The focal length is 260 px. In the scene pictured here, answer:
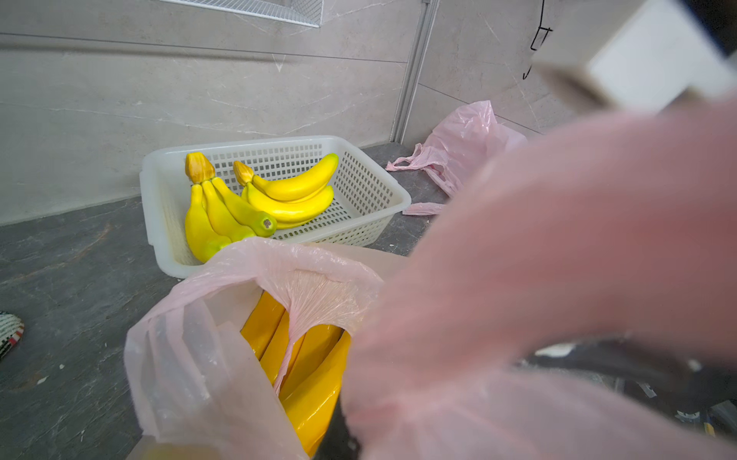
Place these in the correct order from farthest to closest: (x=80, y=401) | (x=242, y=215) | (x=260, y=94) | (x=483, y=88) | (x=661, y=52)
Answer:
(x=483, y=88)
(x=260, y=94)
(x=242, y=215)
(x=80, y=401)
(x=661, y=52)

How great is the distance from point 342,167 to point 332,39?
30.0 centimetres

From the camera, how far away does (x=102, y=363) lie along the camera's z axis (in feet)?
0.887

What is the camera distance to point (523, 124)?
0.672m

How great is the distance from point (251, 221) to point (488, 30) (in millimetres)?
733

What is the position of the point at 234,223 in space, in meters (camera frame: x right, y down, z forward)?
(-0.187, 0.005, 0.362)

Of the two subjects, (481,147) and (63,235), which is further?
(481,147)

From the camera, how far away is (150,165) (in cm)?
36.2

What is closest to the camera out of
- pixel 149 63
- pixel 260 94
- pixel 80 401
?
pixel 80 401

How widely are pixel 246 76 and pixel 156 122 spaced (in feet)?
0.596

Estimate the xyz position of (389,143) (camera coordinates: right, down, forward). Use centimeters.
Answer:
(7.2, -24.3, 88.4)

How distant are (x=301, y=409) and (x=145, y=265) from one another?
1.056 feet

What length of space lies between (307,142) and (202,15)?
25.0cm

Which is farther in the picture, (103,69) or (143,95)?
(143,95)

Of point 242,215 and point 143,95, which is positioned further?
point 143,95

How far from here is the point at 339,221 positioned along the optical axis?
1.672 ft

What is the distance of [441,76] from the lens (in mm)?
787

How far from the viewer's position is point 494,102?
27.76 inches

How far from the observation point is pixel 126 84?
40.9cm

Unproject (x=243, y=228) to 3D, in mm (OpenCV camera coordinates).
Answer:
(-161, 11, 332)

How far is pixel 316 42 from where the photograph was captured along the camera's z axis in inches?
23.10

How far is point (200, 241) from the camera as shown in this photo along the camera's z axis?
0.325m

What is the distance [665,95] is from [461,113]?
26.56 inches
